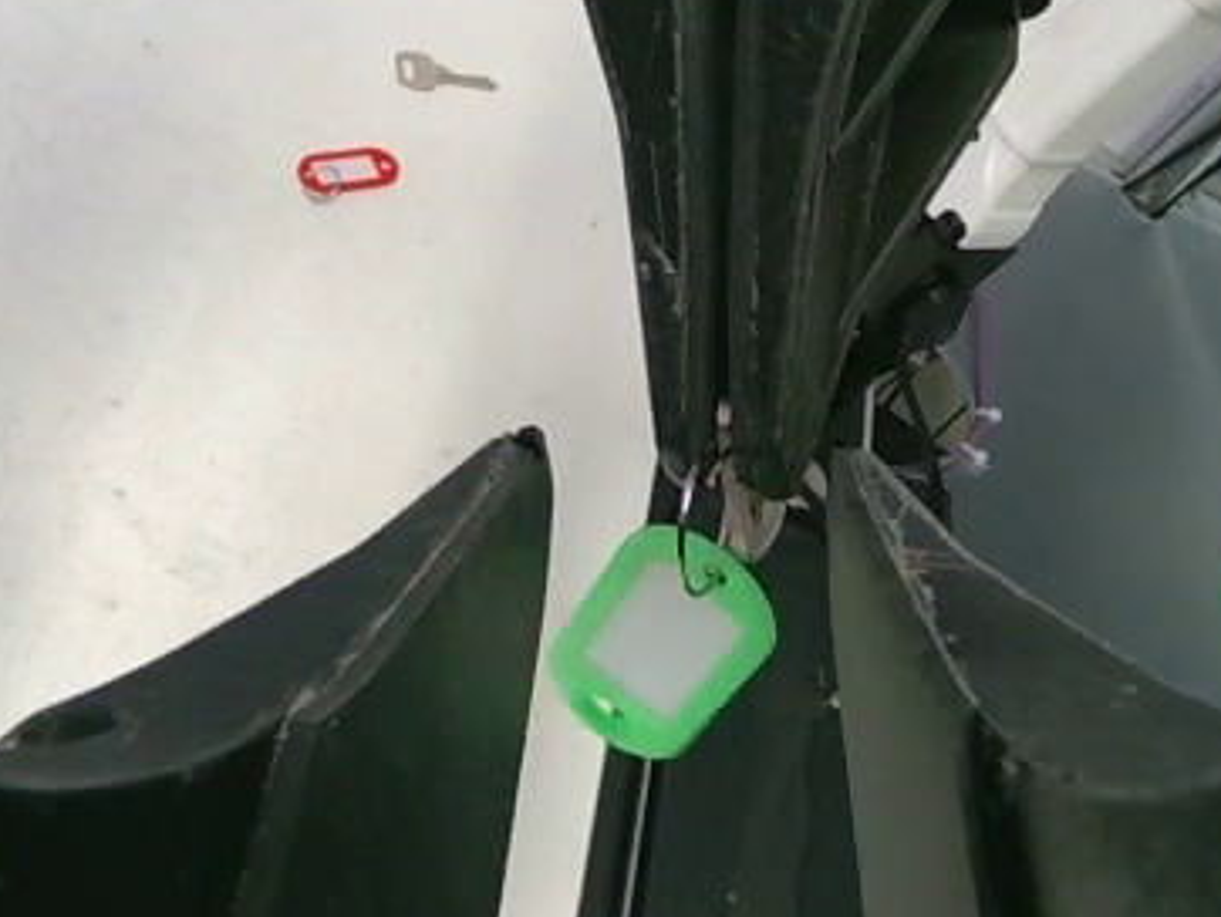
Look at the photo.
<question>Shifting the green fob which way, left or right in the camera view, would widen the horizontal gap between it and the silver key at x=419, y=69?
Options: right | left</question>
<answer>right</answer>
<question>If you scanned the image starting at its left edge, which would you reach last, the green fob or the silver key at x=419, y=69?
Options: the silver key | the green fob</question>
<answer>the green fob</answer>
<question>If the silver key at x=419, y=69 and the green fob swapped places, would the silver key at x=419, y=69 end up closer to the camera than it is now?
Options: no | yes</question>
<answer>yes</answer>
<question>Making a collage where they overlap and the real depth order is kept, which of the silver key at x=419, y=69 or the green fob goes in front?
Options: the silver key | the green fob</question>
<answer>the green fob</answer>
